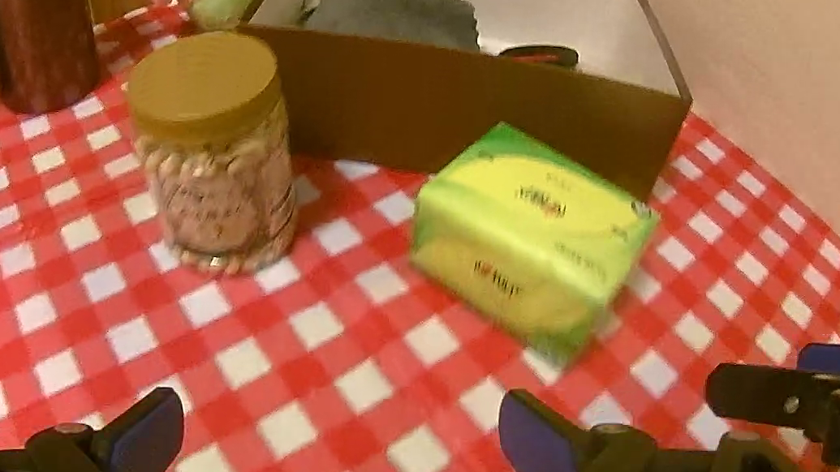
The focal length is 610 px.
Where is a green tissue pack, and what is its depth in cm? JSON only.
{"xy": [526, 232], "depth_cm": 33.3}
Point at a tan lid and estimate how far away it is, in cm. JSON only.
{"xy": [204, 81], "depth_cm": 33.7}
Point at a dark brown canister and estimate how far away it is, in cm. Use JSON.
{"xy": [32, 5], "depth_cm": 45.9}
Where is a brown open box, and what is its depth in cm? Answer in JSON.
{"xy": [480, 100], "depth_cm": 41.9}
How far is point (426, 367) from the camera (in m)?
0.368
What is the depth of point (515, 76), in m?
0.397
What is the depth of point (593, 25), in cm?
58.2
